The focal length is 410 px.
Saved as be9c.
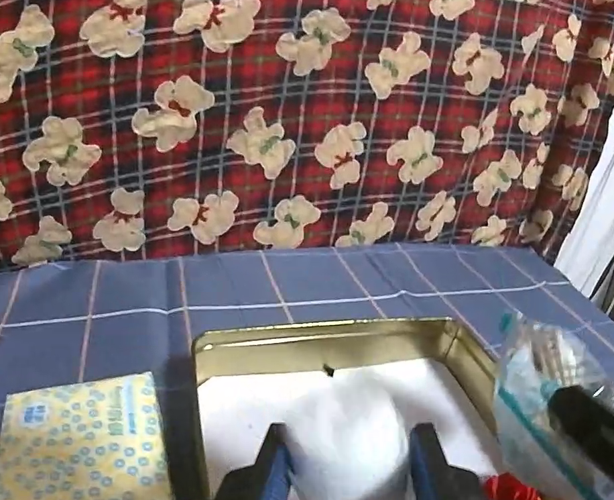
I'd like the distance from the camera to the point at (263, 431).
23.4 centimeters

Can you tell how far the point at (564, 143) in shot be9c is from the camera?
52.2 centimeters

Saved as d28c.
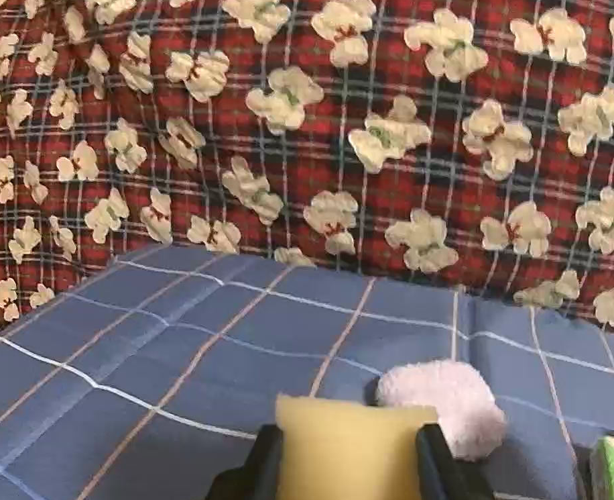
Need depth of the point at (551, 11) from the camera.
29.1 centimeters

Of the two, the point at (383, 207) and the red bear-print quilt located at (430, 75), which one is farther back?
the point at (383, 207)

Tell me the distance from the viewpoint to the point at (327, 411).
11.7 centimeters

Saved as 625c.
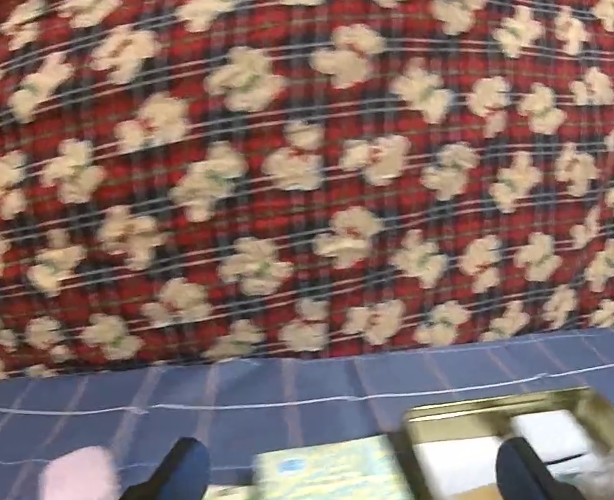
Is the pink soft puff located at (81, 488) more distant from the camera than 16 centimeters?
yes

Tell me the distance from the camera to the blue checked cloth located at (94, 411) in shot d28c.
21.4 centimeters

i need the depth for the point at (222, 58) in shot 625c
39.2 centimeters

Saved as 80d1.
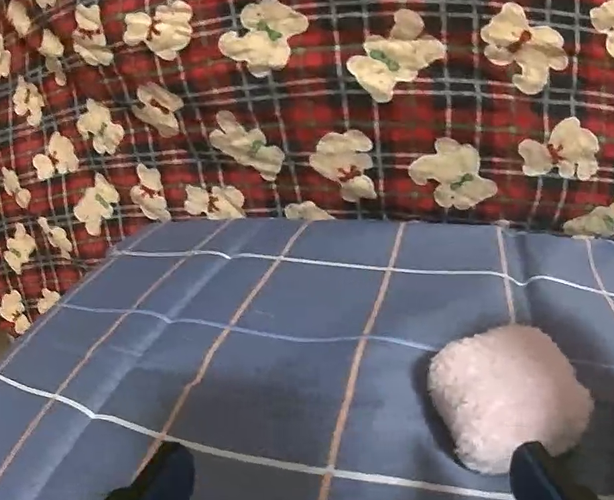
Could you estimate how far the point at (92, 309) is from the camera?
30.2 centimeters

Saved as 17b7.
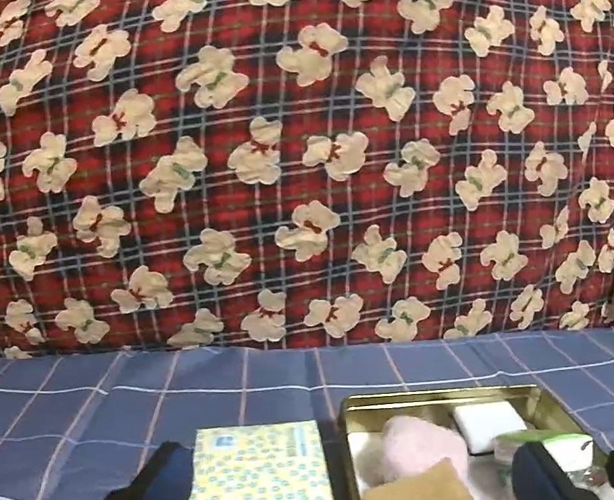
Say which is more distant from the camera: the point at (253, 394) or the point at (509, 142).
the point at (509, 142)

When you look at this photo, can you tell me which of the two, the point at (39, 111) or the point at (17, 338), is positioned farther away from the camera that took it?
the point at (17, 338)

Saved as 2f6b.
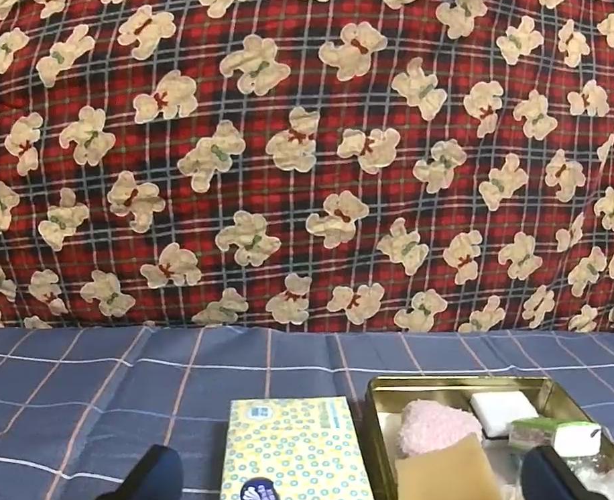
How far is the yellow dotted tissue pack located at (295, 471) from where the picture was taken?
22.0 centimeters

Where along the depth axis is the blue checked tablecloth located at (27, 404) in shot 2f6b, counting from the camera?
33.1 centimeters

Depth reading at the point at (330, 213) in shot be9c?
48.3 centimeters

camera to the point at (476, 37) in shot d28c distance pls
32.2 centimeters

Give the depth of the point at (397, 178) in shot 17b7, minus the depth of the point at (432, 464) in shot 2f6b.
28.1 centimeters

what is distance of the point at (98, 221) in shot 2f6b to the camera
45.9 centimeters

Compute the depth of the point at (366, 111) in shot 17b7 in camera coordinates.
45.7 centimeters

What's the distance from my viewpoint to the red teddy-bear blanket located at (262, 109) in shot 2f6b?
44.5 centimeters

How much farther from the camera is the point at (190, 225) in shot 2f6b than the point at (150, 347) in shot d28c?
19.3 centimeters

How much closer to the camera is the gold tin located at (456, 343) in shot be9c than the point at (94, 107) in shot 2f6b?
13.2 centimeters

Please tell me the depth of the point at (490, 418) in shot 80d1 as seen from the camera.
14.0 centimeters

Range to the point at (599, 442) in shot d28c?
18.3 centimeters

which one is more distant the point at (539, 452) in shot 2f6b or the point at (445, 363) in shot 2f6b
the point at (445, 363) in shot 2f6b

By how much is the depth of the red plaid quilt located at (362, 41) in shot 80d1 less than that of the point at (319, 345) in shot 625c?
21.2 centimeters

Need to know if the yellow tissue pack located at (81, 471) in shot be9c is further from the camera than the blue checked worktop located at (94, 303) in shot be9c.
no

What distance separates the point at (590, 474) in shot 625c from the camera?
21.4 centimeters

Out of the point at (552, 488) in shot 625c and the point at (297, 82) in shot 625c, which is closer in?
the point at (552, 488) in shot 625c

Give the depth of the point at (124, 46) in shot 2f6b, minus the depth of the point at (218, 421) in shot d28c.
18.6 centimeters

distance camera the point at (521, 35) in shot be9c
41.6 centimeters

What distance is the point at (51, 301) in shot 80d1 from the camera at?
56.4 centimeters

